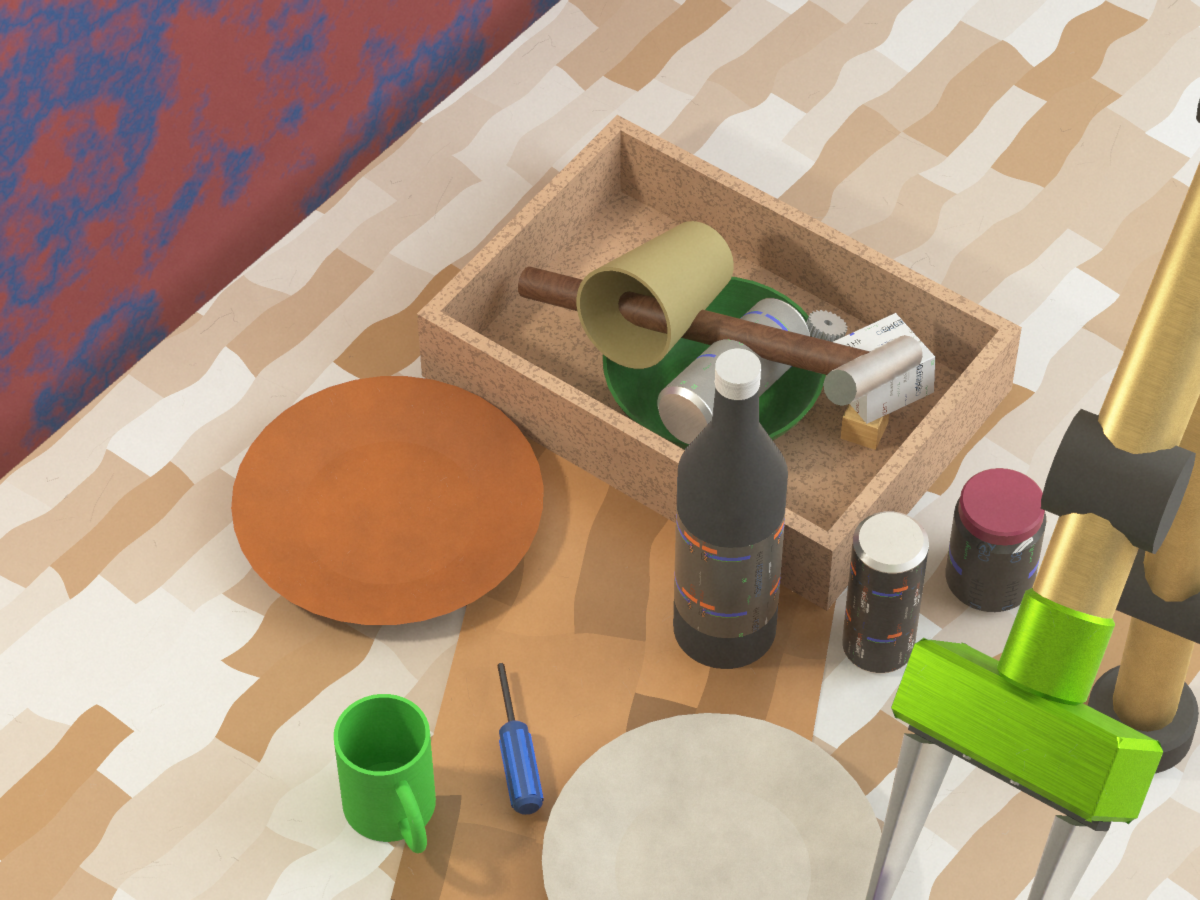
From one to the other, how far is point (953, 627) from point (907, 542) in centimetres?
14.3

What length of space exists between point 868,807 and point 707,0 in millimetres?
831

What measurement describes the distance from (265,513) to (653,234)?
0.412 metres

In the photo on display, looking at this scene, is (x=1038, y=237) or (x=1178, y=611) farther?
(x=1038, y=237)

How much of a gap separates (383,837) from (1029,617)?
25.92 inches

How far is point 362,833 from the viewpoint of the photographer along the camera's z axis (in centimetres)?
215.1

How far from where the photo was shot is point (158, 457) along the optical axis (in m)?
2.361

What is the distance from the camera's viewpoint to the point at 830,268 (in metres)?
2.417

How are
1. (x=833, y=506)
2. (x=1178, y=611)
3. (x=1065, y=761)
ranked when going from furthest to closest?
1. (x=833, y=506)
2. (x=1178, y=611)
3. (x=1065, y=761)

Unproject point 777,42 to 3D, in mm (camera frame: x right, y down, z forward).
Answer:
(152, -349, 2635)

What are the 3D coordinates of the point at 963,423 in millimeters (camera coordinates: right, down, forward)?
(275, -20, 2333)

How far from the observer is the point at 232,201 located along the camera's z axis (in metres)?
2.529

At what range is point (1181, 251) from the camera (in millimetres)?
1608

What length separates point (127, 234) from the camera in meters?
2.430

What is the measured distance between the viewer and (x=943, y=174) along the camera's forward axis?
8.333 ft

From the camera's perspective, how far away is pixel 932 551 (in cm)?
230.5

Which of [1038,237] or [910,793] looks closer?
[910,793]
